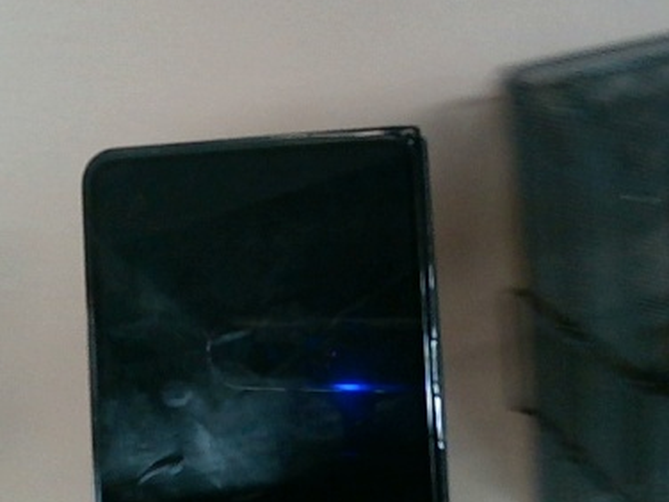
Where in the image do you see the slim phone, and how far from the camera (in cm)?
(264,421), 14.0 cm

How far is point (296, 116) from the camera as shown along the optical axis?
38.4 centimetres

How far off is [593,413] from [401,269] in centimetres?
28.3

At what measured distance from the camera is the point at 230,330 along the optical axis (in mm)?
143

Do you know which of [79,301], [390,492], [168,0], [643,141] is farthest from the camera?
[643,141]

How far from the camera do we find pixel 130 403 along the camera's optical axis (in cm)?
14.2

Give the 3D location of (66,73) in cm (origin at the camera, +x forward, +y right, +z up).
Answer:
(35.2, -13.4, 8.8)

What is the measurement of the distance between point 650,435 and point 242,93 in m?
0.269

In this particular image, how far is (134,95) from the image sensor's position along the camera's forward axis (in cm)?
36.2

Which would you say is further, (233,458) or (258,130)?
(258,130)

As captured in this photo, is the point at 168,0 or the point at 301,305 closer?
the point at 301,305

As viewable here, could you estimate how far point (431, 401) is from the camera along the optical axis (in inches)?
5.49

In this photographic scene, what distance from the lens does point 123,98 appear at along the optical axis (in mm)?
361

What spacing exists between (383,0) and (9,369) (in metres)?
0.288

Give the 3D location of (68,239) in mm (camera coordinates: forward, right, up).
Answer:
(371, -143, 6)

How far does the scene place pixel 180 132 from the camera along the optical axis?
37.2cm

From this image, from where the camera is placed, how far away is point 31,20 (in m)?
0.342

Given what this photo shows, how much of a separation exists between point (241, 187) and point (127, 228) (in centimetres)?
2.6
